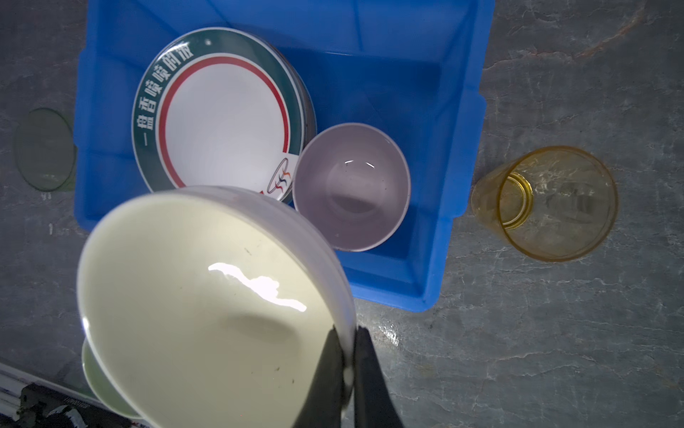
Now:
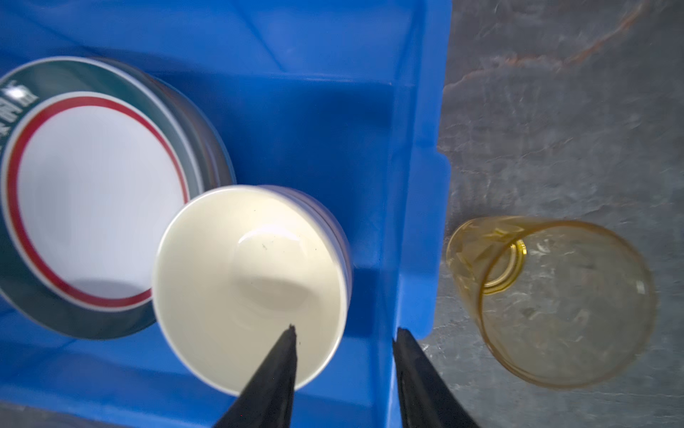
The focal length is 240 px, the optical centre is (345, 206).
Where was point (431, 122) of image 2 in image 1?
[476, 74]
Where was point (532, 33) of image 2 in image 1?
[550, 35]
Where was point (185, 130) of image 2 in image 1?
[295, 82]
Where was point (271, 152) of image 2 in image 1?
[343, 110]
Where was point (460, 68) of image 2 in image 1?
[493, 57]
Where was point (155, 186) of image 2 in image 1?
[263, 123]
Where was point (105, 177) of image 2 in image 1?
[227, 115]
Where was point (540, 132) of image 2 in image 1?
[551, 109]
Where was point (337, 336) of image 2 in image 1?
[400, 213]
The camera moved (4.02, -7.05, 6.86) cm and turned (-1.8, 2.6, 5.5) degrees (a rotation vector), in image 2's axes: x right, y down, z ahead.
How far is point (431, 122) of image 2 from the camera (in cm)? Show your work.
Match in image 1: (476, 74)
Lens distortion: small, but non-square pixels can throw off triangulation
Depth by eye ≈ 11.4 cm
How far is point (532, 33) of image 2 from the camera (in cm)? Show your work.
Match in image 1: (550, 35)
Lens distortion: small, but non-square pixels can throw off triangulation
Depth by eye ≈ 19.3 cm
